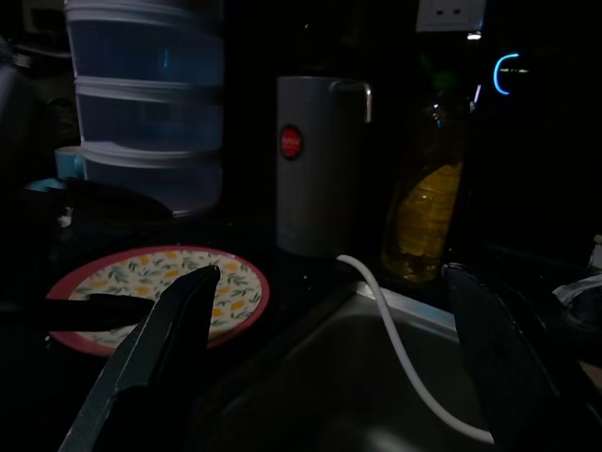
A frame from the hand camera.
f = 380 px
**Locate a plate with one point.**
(230, 282)

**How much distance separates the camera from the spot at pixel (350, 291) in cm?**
49.7 cm.

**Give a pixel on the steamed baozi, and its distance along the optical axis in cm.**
I can't tell, because I don't see any steamed baozi.

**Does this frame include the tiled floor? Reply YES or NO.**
NO.

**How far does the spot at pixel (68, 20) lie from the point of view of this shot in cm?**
54.1 cm.

